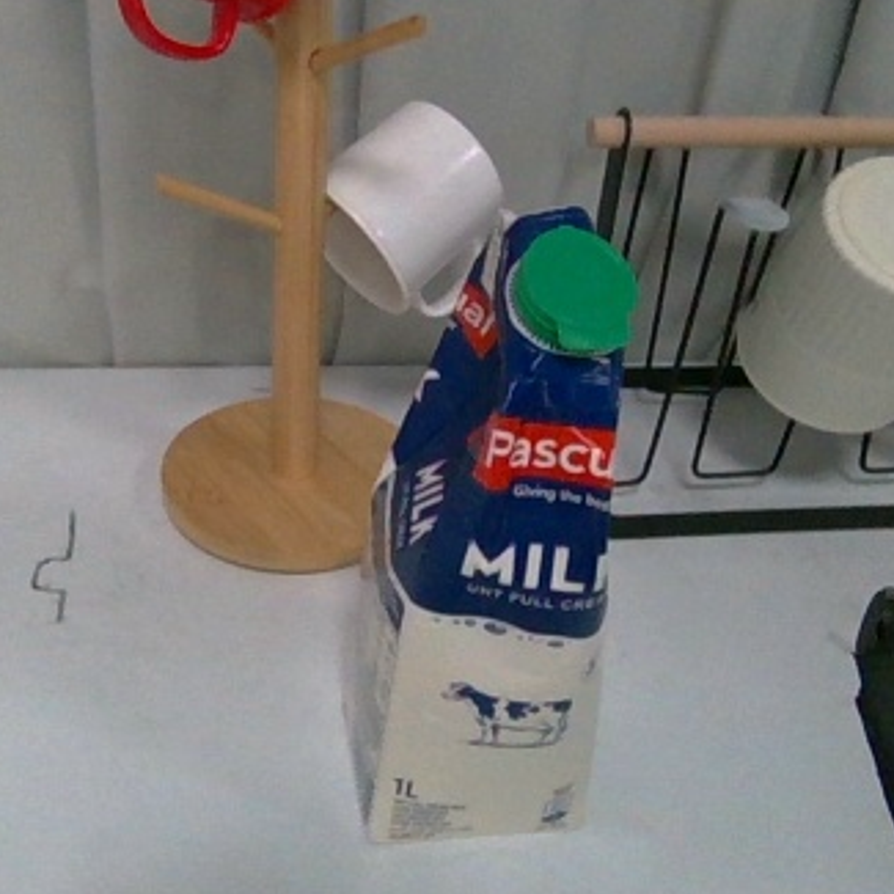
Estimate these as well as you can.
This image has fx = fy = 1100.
Input: Would the wooden mug tree have to move leftward in the picture to reach its centre?
Output: No.
Input: In normalised coordinates running from -1 at the right edge to +1 at the left edge, is the wooden mug tree's horizontal coordinate positive or negative?
Output: Positive.
